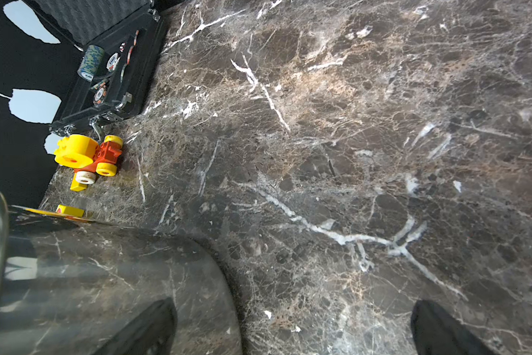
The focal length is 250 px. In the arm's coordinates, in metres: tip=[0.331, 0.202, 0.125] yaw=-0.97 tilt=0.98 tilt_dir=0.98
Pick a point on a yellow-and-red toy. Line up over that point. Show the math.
Yellow-and-red toy: pixel (83, 155)
Where the gripper would land: (363, 299)
Error right in the picture: about -0.399 m
Error up in the picture: about 0.179 m
Picture right, in the arm's axes = (cos(yaw), sin(yaw)) = (cos(-0.97), sin(-0.97)) = (0.565, -0.825)
Picture up, in the arm's axes = (-sin(yaw), cos(yaw)) = (0.825, 0.565)
Move = error right * picture right + error up * picture up = -0.399 * (0.565, -0.825) + 0.179 * (0.825, 0.565) = (-0.078, 0.430) m
Target = tip + move = (0.331, 0.202) + (-0.078, 0.430) = (0.253, 0.632) m
Distance to move = sqrt((-0.078)^2 + 0.430^2) = 0.437 m
Already lined up (within 0.02 m)? 0.437 >= 0.02, so no
